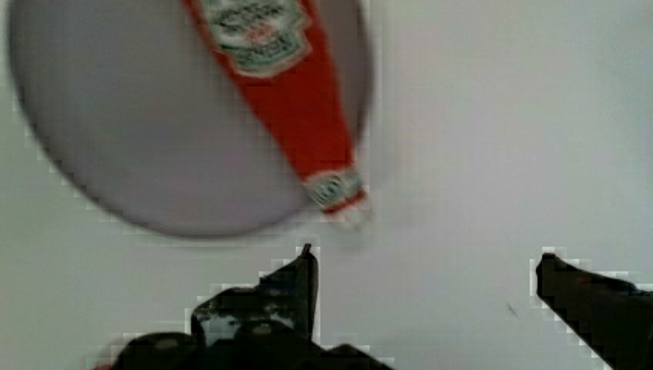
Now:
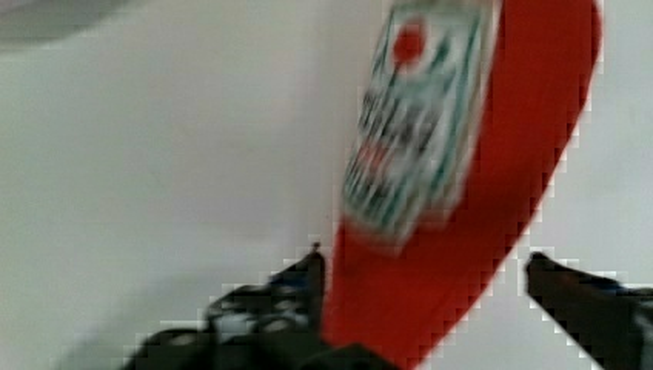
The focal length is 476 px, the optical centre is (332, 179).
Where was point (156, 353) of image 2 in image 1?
on the gripper
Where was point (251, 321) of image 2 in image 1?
on the gripper
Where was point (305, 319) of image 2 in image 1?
on the gripper
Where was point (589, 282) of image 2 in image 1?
on the gripper
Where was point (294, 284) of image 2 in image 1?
on the gripper
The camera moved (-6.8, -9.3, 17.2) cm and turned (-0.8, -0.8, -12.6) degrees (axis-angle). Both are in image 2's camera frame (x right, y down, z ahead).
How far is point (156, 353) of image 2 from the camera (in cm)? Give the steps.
Same point in image 1: it moves with the camera, so can't triangulate
Estimated depth ≈ 9.3 cm
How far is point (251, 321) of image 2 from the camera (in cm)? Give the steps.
Same point in image 1: it moves with the camera, so can't triangulate
Estimated depth ≈ 10.8 cm
